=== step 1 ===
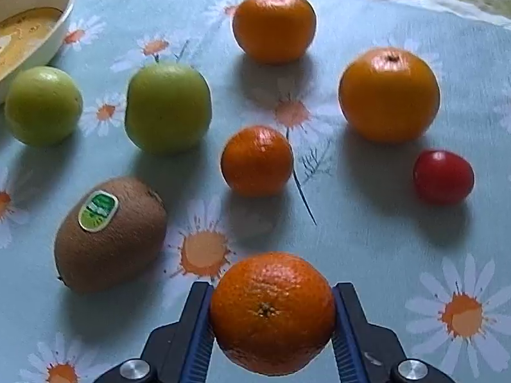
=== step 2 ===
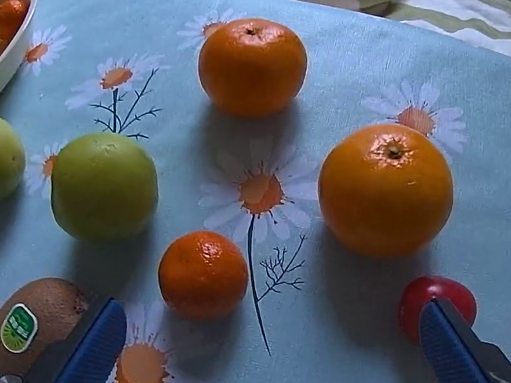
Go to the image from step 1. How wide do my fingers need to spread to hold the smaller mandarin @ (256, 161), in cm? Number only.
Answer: 3.7
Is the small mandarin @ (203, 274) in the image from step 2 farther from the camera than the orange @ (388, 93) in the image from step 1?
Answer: Nope.
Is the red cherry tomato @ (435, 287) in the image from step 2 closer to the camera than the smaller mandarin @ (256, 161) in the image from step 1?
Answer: Yep.
